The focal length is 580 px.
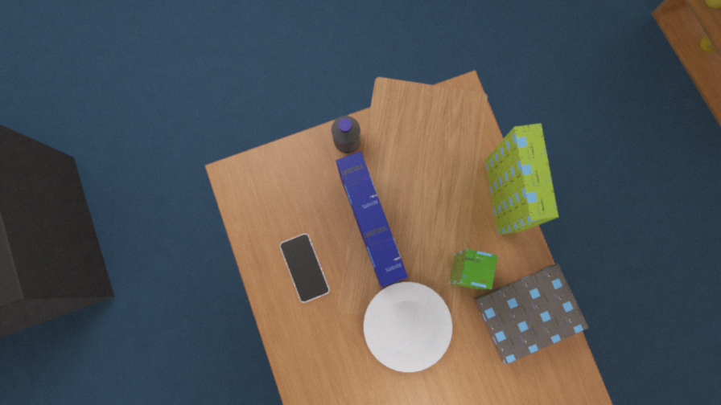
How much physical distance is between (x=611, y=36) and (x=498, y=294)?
137.9 centimetres

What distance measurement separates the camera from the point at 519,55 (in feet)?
7.307

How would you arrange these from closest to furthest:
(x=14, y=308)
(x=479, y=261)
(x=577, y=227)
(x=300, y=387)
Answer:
(x=479, y=261) < (x=300, y=387) < (x=14, y=308) < (x=577, y=227)

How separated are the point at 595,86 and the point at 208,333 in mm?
1699

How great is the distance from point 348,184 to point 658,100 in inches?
59.99

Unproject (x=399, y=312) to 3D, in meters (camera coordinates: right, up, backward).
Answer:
(0.094, -0.267, -1.406)

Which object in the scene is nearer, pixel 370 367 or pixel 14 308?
pixel 370 367

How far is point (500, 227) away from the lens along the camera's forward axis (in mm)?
1400

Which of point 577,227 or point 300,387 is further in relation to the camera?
point 577,227

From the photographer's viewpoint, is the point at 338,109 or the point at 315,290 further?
the point at 338,109

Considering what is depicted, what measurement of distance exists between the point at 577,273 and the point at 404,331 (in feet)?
3.205

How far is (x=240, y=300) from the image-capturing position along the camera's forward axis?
6.913ft

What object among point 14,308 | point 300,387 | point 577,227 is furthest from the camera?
point 577,227

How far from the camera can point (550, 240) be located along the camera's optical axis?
6.960 feet

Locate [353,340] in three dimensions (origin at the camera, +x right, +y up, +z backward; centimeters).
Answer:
(-1.6, -33.2, -140.3)

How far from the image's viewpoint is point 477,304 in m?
1.386

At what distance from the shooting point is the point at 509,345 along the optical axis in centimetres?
134.0

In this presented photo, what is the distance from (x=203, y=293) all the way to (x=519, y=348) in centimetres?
121.4

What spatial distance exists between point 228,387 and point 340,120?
1.189m

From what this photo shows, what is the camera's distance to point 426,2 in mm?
2265

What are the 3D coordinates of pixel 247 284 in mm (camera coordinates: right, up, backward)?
(-277, -200, -1427)

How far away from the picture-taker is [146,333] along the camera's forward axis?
6.873 feet

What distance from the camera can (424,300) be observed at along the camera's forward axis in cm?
140.5
